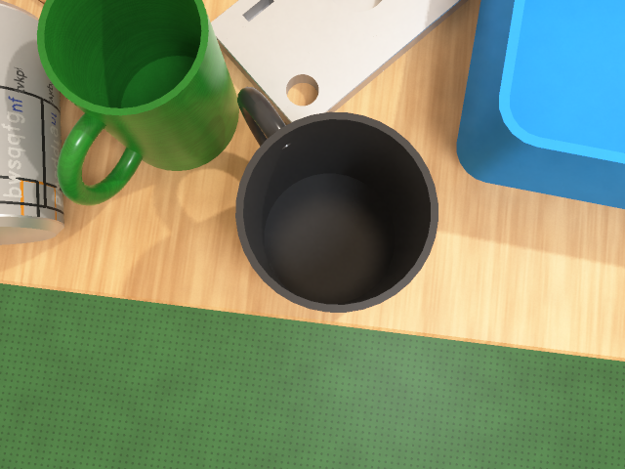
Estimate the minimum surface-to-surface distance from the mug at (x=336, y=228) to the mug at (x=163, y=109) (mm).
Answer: 9
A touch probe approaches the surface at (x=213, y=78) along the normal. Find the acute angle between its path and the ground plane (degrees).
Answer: 0
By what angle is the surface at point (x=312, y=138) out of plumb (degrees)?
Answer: 0
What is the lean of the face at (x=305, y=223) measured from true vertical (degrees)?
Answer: 90
